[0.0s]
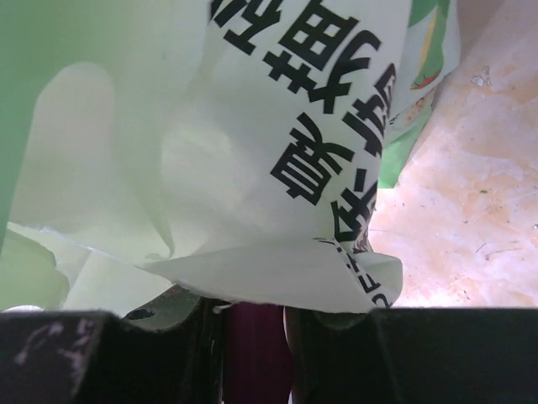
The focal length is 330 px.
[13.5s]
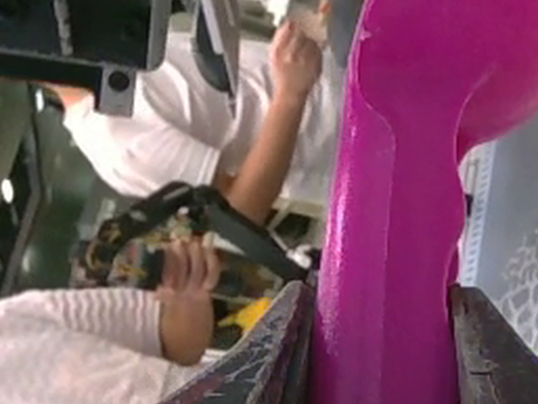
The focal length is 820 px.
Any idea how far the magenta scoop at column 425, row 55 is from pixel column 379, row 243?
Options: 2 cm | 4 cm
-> 4 cm
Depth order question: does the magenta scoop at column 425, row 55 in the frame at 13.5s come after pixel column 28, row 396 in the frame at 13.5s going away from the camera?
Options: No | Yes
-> No
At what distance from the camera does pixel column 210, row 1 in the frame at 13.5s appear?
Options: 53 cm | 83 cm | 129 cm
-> 83 cm
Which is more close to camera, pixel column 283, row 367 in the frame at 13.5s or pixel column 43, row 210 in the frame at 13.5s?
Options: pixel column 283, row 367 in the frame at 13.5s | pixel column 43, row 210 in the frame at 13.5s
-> pixel column 283, row 367 in the frame at 13.5s
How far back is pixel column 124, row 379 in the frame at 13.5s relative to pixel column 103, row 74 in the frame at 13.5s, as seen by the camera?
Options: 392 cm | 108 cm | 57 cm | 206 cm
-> 108 cm
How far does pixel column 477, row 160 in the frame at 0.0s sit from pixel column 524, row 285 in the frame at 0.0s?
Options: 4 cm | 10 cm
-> 10 cm
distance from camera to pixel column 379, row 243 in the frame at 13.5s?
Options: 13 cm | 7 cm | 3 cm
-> 13 cm
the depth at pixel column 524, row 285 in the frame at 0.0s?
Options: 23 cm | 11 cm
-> 23 cm
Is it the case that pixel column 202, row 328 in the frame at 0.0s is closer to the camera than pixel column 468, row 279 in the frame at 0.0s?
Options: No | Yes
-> Yes
